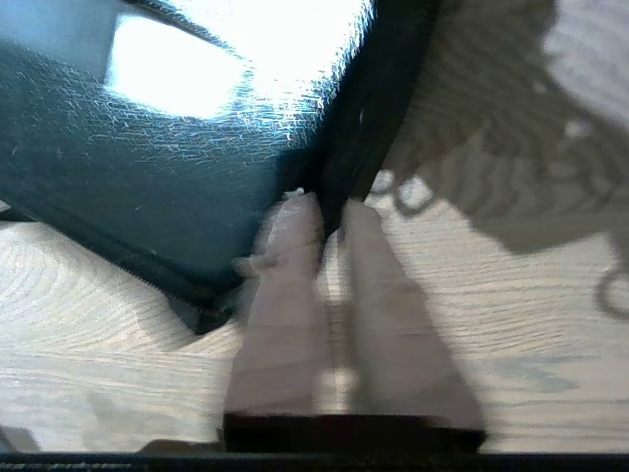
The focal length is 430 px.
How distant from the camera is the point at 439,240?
33.0 cm

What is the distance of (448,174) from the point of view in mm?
305

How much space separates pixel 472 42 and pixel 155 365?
0.406 metres

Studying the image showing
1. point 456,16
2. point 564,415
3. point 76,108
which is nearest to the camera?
point 76,108

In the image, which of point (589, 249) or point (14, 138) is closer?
point (14, 138)

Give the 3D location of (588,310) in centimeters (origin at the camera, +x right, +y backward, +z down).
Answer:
(21.1, -34.0, 5.8)

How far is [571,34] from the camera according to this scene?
25.9 cm

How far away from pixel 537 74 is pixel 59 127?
26.6 cm

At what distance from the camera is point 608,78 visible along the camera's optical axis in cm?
26.7

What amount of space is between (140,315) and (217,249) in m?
0.285

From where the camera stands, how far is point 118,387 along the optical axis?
46.7cm

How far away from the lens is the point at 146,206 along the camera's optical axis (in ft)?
0.575

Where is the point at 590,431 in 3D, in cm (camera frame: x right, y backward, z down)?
(25.0, -39.8, 17.7)

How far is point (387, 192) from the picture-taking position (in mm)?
317

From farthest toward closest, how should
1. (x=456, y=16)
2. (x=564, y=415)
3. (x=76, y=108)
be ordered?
(x=564, y=415)
(x=456, y=16)
(x=76, y=108)

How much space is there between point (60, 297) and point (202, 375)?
16.5cm

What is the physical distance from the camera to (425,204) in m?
0.317

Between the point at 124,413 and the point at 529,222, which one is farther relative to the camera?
the point at 124,413

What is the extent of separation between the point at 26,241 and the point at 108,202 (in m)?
0.288

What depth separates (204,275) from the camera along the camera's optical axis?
172 mm

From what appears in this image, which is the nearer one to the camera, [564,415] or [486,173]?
[486,173]

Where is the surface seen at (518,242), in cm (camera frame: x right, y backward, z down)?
(14.9, -32.1, 0.5)

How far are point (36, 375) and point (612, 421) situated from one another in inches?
23.32
